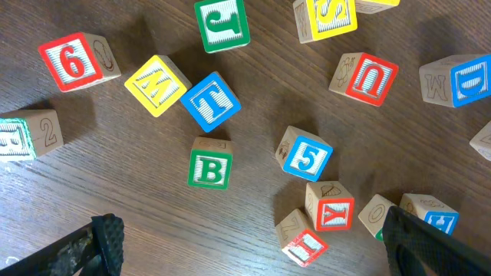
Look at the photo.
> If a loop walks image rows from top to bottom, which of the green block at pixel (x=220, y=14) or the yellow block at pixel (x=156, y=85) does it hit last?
the yellow block
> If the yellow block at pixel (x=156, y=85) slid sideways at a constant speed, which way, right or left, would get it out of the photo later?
right
